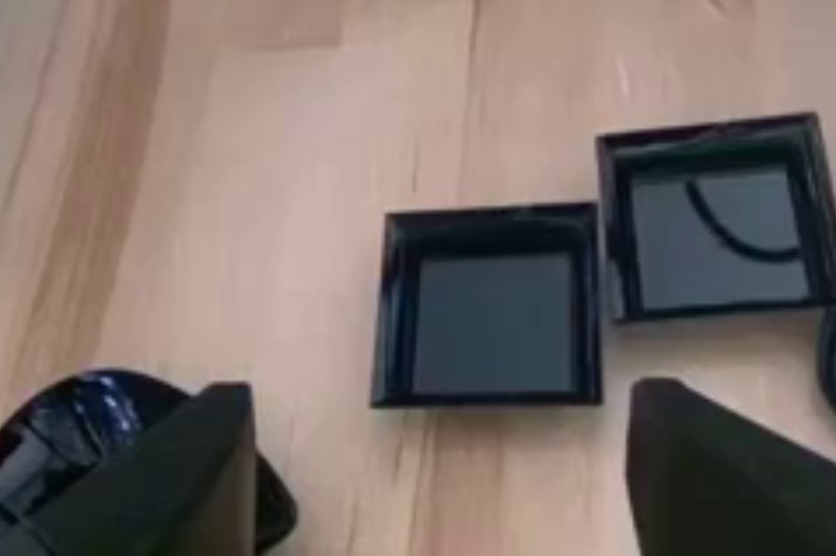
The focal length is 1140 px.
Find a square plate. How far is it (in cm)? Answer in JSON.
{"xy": [491, 326], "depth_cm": 32.4}
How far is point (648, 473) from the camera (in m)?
0.100
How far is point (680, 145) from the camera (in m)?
0.331
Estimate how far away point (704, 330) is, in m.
0.313
